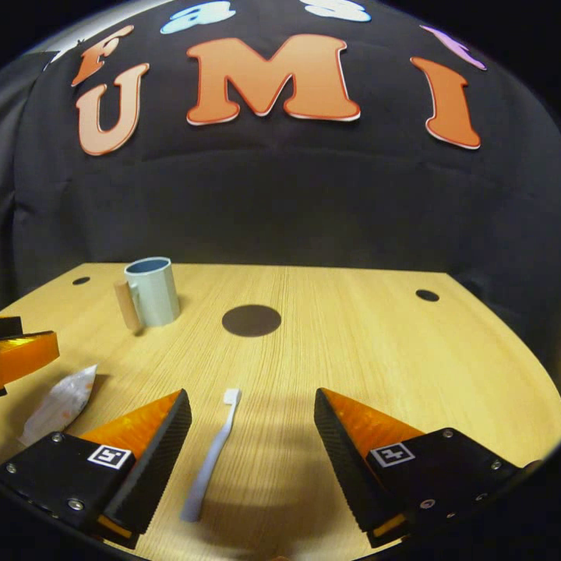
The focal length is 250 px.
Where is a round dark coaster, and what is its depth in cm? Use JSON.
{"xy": [252, 320], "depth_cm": 40.0}
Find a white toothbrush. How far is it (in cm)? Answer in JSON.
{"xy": [231, 398], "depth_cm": 24.7}
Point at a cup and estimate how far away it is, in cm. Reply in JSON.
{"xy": [144, 293], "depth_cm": 36.1}
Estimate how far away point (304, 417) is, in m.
0.222
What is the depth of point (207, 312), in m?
0.427
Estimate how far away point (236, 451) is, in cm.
18.7
